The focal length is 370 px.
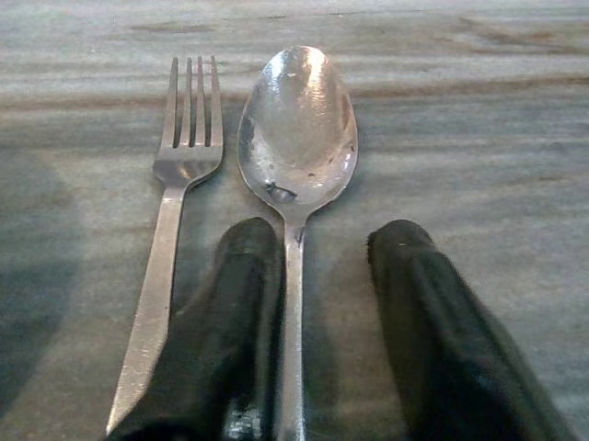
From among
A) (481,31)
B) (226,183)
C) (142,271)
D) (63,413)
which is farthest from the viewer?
(481,31)

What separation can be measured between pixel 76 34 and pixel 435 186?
7.70 inches

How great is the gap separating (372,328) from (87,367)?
68mm

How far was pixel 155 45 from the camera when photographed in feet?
0.618

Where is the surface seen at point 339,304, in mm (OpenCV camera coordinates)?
(12, 23, 98)

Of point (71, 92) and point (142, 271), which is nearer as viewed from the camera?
point (142, 271)

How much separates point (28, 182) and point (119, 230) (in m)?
0.040

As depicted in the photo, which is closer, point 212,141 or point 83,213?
point 83,213

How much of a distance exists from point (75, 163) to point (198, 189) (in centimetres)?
4.6

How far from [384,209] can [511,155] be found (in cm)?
5.9

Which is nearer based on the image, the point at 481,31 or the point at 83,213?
the point at 83,213

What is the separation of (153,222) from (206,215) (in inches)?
0.64

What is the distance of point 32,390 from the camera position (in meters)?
0.083

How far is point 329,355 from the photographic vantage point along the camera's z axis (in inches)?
3.51

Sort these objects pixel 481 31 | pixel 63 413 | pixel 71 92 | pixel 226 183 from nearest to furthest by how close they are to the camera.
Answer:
pixel 63 413, pixel 226 183, pixel 71 92, pixel 481 31

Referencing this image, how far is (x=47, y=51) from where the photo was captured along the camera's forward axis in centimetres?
18.3

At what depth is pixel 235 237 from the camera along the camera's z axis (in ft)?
0.328

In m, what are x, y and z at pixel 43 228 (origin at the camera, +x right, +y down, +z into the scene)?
(-0.075, 0.004, 0.111)

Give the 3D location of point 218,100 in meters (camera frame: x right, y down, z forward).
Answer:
(-0.031, -0.047, 0.153)

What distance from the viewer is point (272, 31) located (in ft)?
0.660

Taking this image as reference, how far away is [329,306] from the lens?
9.7 cm

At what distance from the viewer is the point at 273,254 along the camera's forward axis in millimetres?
95

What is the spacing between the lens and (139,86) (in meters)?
0.162
